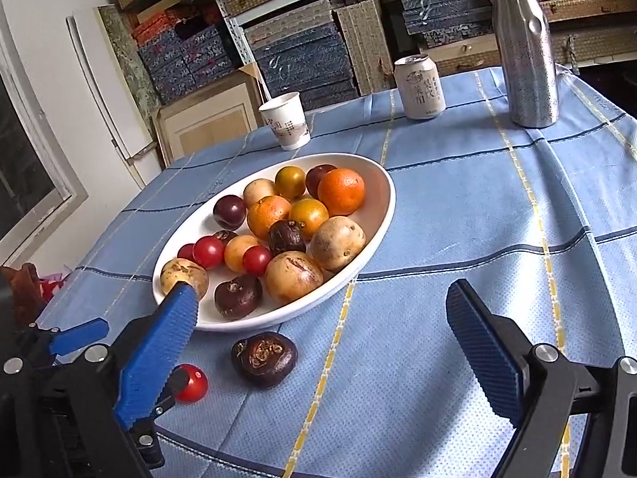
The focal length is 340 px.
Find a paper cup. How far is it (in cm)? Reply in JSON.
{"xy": [283, 115], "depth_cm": 53.1}
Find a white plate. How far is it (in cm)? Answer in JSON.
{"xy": [374, 173], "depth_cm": 33.2}
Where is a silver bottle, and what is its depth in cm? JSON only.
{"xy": [522, 29], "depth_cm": 29.7}
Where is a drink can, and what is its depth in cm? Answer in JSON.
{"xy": [416, 73], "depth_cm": 43.7}
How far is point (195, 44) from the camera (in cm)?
144.2
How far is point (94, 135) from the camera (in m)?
1.288
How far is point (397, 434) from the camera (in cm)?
14.6
